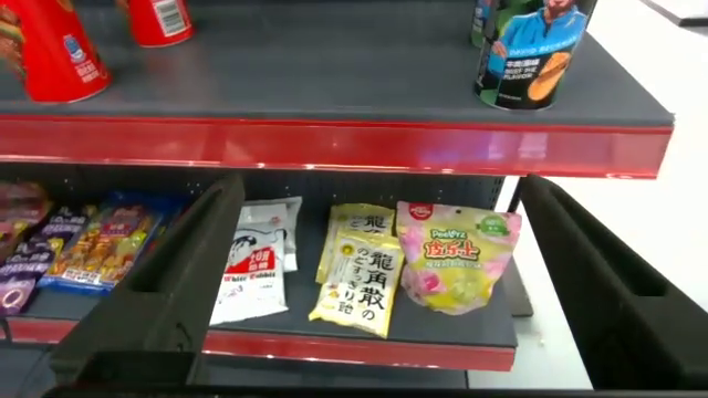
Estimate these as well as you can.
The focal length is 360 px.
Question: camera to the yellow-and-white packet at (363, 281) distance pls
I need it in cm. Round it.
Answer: around 64 centimetres

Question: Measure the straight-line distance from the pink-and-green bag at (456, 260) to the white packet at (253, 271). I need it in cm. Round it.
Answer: around 35 centimetres

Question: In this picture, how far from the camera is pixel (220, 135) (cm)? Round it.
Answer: around 29 centimetres

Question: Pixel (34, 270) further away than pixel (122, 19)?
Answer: yes

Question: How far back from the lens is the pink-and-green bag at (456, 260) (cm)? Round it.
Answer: around 56 centimetres

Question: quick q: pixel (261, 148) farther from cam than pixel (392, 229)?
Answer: no

